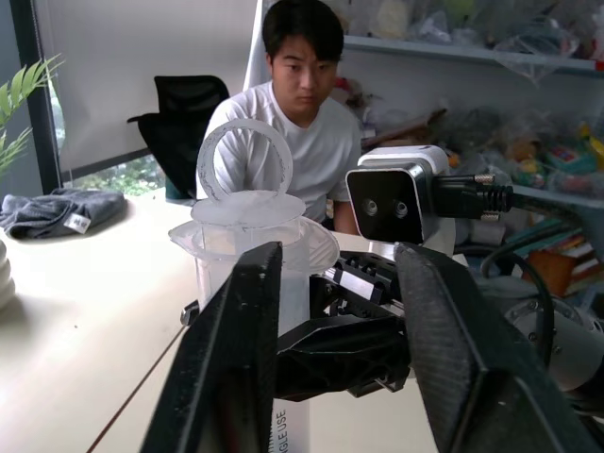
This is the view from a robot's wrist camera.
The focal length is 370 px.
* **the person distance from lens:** 98 cm
